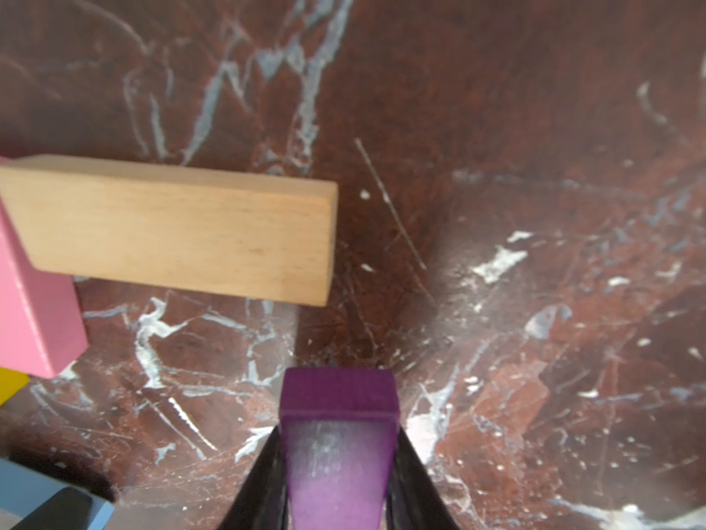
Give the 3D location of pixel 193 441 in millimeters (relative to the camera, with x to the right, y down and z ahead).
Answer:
(-70, 71, 126)

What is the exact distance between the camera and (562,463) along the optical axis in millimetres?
111

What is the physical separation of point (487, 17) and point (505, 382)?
0.294ft

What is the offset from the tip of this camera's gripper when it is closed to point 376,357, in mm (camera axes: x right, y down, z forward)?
(12, -23, 0)

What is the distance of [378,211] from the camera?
2.92 inches

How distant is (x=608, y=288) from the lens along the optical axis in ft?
0.261

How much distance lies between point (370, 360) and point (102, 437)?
0.441ft

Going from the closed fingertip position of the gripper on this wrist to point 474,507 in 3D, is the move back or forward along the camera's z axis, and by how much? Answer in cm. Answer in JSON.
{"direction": "forward", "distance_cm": 3.4}

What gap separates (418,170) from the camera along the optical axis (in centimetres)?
6.9

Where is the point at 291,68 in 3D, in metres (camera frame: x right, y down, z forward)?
(-0.013, -0.038, 0.062)

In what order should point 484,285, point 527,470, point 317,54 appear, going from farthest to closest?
point 527,470 > point 484,285 > point 317,54

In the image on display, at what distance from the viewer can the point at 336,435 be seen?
0.074m

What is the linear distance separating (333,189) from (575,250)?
0.200 ft

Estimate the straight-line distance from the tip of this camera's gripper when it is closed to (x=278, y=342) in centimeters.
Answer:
3.4

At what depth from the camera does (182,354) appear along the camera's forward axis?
102 mm

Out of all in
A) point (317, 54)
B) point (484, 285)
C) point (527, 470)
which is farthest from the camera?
point (527, 470)

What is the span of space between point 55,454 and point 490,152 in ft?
0.740

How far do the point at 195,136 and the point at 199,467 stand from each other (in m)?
0.138

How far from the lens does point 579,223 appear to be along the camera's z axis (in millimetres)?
73

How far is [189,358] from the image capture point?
0.102 m

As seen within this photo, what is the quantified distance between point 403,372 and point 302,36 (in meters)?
0.089

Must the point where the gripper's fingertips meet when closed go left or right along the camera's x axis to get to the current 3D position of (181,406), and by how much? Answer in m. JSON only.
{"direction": "left", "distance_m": 0.064}

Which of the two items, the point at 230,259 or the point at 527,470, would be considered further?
the point at 527,470

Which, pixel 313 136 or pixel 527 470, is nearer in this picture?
pixel 313 136

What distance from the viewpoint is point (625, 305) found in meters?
0.081

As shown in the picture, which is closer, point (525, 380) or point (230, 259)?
point (230, 259)

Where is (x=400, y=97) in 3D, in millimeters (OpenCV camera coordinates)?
(10, -33, 63)
